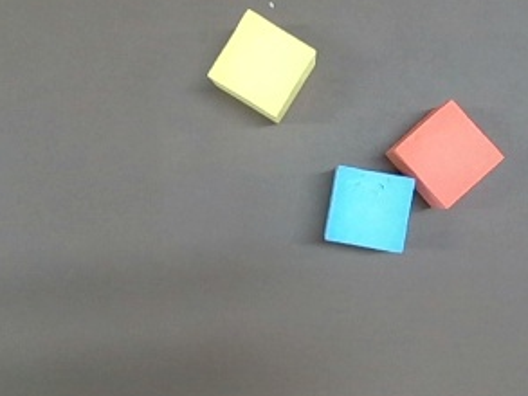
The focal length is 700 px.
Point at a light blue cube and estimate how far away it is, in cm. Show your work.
Location: (366, 209)
Edge pixels: (328, 202), (410, 216)
Span in pixels = sqrt((410 - 328)^2 + (216 - 202)^2) = 83 px
Physical span ≈ 6.4 cm
Distance from the camera = focal length * physical span / span in pixels = 700 * 6.4 / 83 = 54.0 cm
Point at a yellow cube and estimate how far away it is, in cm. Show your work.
Location: (260, 65)
Edge pixels: (226, 43), (299, 89)
Span in pixels = sqrt((299 - 226)^2 + (89 - 43)^2) = 86 px
Physical span ≈ 6.6 cm
Distance from the camera = focal length * physical span / span in pixels = 700 * 6.6 / 86 = 53.7 cm
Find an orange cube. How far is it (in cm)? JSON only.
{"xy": [446, 153], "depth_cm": 53.2}
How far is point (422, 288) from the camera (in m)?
0.596
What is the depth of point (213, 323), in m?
0.602
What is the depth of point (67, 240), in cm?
60.1
